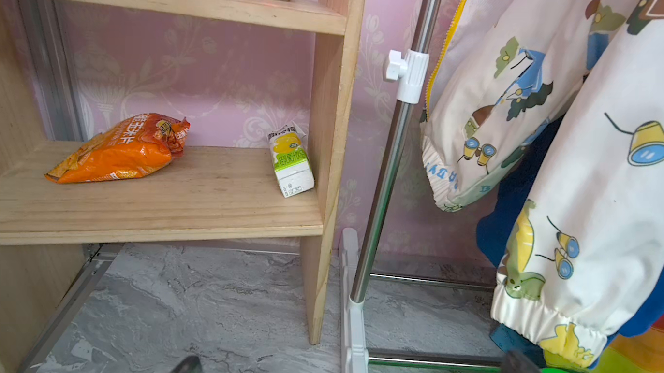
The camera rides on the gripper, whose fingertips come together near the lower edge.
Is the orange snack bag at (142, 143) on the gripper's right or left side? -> left
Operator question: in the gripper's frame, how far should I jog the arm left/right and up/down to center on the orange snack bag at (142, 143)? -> left by 25.1cm; down by 4.7cm
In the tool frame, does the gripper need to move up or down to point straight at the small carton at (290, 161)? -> down
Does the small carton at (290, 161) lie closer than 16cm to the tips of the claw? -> no
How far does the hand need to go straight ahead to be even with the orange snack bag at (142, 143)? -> 30.4cm
